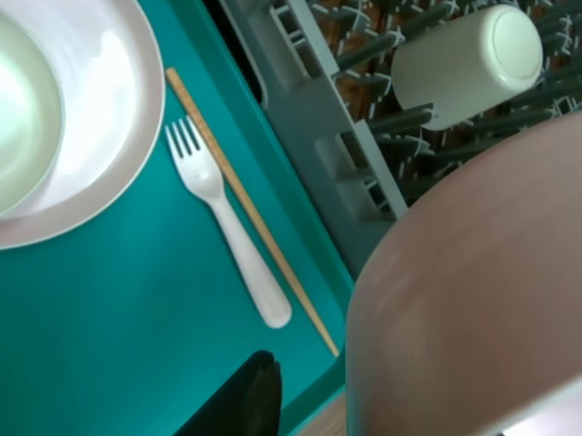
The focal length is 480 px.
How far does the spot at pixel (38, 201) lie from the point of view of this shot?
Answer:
The spot at pixel (38, 201) has a depth from the camera of 0.290 m.
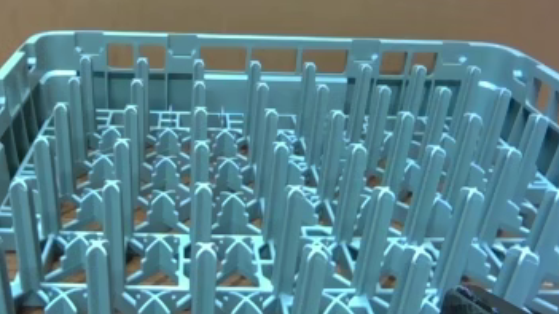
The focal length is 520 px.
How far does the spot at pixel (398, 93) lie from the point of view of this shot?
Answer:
The spot at pixel (398, 93) has a depth from the camera of 0.570 m.
